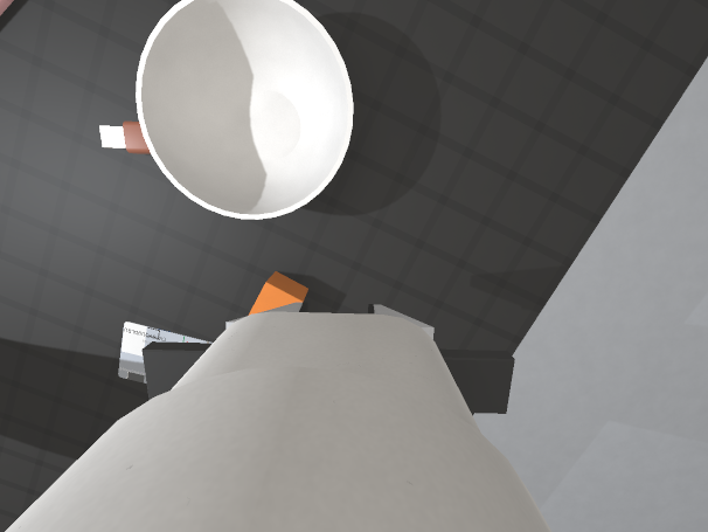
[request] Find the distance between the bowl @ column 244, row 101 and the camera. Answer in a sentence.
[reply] It's about 22.0 centimetres away.
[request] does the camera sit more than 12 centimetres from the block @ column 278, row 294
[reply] yes
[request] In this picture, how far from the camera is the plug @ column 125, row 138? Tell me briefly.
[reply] Close to 21.5 centimetres.
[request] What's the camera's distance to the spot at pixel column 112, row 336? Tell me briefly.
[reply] Roughly 26.9 centimetres from the viewpoint.
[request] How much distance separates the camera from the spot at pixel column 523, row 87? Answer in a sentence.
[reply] The spot at pixel column 523, row 87 sits about 22.2 centimetres away.
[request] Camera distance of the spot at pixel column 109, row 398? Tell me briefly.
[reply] Roughly 28.3 centimetres.
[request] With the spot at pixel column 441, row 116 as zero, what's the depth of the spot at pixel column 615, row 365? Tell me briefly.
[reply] Roughly 108.3 centimetres.
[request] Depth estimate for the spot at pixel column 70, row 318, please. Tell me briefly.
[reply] 26.5 centimetres, roughly.
